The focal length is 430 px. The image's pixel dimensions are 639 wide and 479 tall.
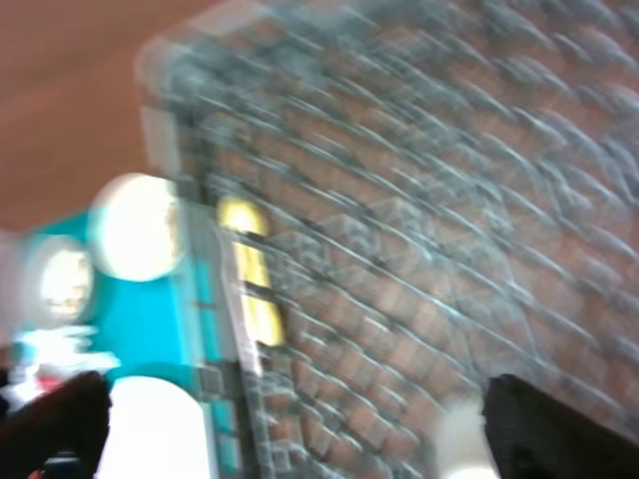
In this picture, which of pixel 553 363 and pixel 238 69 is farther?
pixel 238 69

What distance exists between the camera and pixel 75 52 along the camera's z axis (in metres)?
0.617

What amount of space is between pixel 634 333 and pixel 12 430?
402 millimetres

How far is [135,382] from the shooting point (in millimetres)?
484

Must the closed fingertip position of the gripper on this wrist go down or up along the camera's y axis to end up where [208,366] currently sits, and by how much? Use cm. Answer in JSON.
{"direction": "down", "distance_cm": 7.9}

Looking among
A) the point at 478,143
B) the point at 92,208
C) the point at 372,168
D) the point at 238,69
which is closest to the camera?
the point at 478,143

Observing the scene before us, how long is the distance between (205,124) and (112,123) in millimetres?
192

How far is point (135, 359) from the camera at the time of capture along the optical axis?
50.4 centimetres

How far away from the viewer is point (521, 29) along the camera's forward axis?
1.341ft

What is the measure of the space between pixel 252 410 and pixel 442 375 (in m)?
0.183

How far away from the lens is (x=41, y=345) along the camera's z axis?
0.524 m

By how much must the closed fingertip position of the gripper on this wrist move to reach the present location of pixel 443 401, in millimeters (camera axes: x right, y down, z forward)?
(113, 106, 286)

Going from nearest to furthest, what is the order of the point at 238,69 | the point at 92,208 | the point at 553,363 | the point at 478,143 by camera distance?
the point at 553,363
the point at 478,143
the point at 238,69
the point at 92,208

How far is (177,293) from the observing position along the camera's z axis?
50.2 centimetres

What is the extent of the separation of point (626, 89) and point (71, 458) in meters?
0.456

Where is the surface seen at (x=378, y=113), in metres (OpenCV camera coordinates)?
(0.060, -0.129, 0.447)

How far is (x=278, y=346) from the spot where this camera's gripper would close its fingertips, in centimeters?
35.1

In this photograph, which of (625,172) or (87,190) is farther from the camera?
(87,190)

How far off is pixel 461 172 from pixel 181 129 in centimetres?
28.2

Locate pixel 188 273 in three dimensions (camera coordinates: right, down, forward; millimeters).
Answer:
(-121, 31, 391)

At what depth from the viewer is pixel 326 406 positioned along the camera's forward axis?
41.4 centimetres

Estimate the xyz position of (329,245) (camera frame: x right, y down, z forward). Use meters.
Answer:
(0.010, 0.006, 0.441)

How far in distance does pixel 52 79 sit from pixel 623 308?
0.786 meters

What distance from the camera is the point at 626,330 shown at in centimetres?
34.3

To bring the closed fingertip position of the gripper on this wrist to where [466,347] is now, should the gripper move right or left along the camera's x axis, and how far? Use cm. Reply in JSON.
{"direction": "right", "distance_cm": 13.3}

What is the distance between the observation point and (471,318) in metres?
0.385
